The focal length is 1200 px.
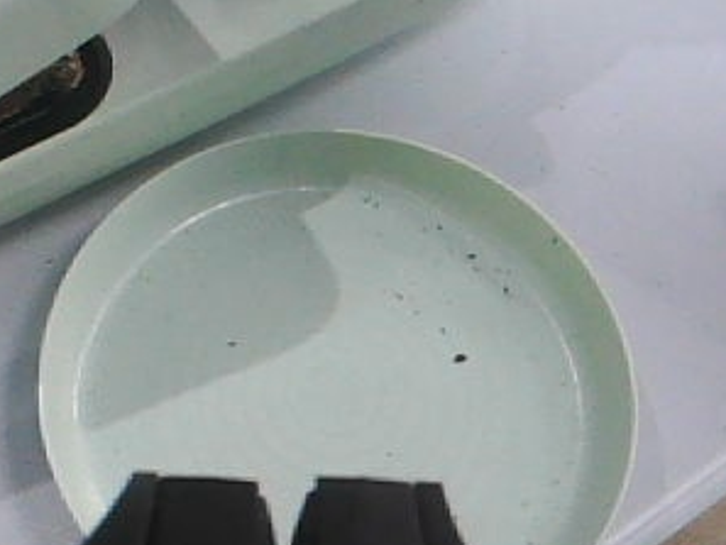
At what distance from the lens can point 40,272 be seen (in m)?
0.399

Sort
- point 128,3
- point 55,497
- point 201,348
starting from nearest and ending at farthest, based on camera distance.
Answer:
point 128,3 < point 55,497 < point 201,348

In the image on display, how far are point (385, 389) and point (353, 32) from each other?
12.4 centimetres

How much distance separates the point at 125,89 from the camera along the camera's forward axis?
1.213ft

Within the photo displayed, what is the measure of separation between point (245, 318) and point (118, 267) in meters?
0.045

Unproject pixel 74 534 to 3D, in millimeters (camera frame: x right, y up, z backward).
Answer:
(-87, -79, -356)

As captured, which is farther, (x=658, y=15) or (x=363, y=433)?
(x=658, y=15)

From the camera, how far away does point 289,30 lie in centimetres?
39.0

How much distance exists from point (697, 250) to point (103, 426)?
21.8 centimetres

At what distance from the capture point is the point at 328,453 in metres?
0.373

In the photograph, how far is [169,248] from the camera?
40.3cm

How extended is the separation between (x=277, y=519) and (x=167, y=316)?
0.253 feet

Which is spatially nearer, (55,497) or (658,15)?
(55,497)

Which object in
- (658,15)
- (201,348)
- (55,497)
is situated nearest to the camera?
(55,497)

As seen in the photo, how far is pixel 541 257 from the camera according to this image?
410mm

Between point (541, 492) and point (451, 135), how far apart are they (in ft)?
0.467

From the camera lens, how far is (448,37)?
0.475m

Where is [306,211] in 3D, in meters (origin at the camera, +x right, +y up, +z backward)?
(-0.020, 0.021, -0.418)

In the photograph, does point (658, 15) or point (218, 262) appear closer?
point (218, 262)

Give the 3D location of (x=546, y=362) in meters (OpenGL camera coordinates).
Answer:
(0.060, -0.030, -0.399)

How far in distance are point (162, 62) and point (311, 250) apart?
8.2 cm

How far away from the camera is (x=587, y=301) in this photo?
399 mm

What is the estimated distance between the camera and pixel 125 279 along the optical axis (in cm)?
39.3
